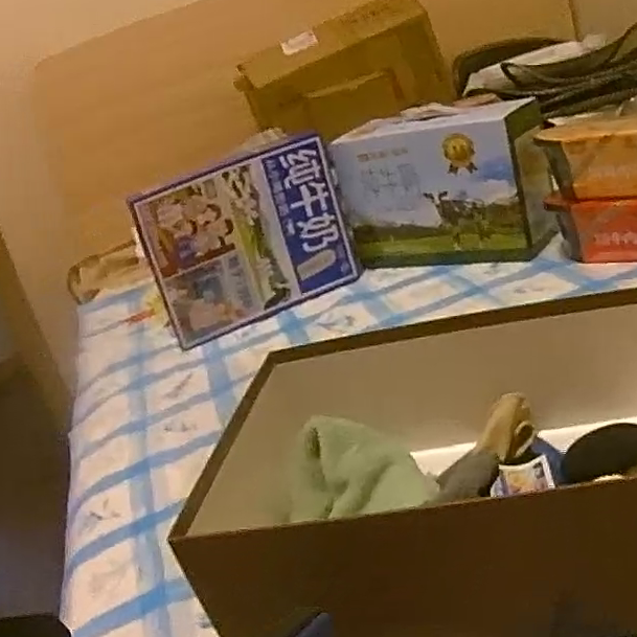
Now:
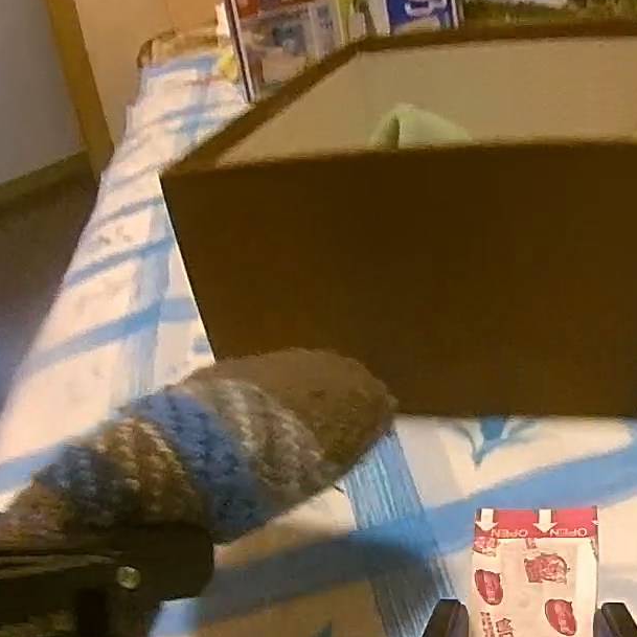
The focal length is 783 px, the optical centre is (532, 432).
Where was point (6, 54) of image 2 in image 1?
out of view
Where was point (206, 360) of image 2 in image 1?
[212, 634]
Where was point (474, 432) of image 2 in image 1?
out of view
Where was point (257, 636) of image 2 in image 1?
out of view
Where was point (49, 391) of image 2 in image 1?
out of view
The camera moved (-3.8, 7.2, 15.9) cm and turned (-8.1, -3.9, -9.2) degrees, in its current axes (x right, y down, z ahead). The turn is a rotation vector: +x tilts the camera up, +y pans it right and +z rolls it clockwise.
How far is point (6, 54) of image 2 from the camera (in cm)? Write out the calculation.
Same point in image 1: out of view, so can't triangulate
Depth ≈ 204.4 cm
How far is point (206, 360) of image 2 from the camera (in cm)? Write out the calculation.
Same point in image 1: (212, 634)
Lens distortion: too large to triangulate
Depth ≈ 38.2 cm
